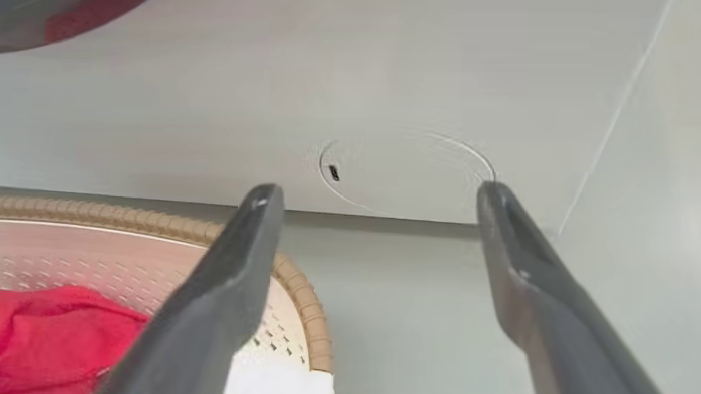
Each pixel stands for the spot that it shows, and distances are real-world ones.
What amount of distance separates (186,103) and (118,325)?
0.143 m

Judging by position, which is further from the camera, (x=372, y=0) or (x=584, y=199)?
(x=584, y=199)

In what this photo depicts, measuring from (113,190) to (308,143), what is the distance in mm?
184

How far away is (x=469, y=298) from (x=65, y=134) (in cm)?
31.7

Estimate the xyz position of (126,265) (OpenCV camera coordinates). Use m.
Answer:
(-0.139, 0.042, 0.322)

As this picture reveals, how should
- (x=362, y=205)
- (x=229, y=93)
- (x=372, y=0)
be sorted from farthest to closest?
(x=362, y=205) > (x=229, y=93) > (x=372, y=0)

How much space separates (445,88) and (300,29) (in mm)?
84

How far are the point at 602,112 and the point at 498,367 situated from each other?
190 mm

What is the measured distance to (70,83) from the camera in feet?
1.037

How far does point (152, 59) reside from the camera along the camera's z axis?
28.5 centimetres

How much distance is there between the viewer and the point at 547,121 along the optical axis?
0.920ft

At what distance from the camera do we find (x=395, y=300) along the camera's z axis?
1.274ft

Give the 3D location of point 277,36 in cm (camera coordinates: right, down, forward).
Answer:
(-3.8, -8.3, 25.8)

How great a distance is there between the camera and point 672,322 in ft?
1.095

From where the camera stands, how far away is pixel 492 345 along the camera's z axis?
35.4cm

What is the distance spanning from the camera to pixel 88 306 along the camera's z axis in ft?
1.052

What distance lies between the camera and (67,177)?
1.341 ft

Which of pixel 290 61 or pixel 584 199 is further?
pixel 584 199

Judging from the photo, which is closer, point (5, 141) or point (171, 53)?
point (171, 53)

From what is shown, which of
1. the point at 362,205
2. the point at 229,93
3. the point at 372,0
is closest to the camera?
the point at 372,0

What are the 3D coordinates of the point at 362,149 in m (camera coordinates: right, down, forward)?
(0.008, -0.032, 0.328)

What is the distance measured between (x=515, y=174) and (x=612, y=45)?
11.4cm

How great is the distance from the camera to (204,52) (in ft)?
0.902
